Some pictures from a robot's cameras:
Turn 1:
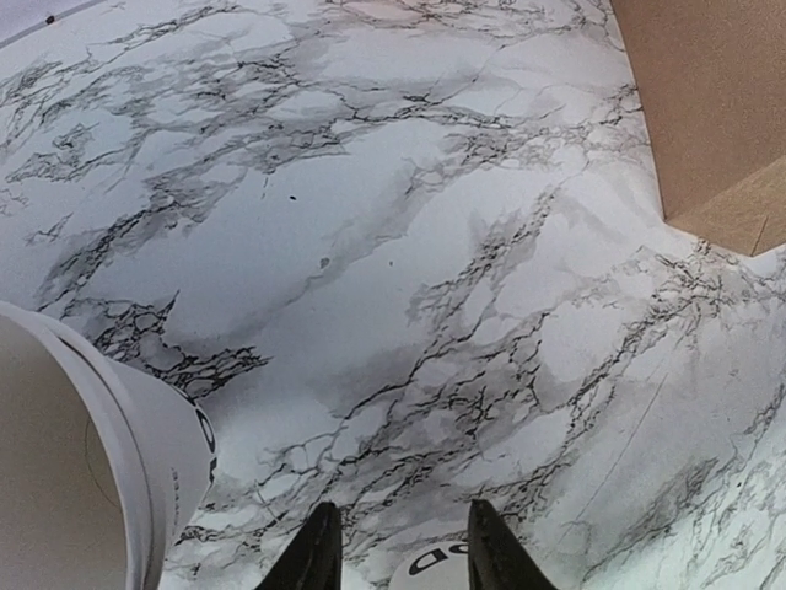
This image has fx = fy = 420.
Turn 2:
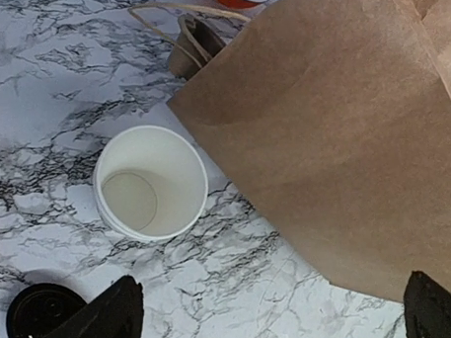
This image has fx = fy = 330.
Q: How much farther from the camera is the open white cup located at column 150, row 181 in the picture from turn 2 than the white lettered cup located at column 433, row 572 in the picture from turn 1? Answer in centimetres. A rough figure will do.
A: 15
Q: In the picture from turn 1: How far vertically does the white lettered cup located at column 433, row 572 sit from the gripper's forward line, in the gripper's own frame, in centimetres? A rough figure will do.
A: down by 11
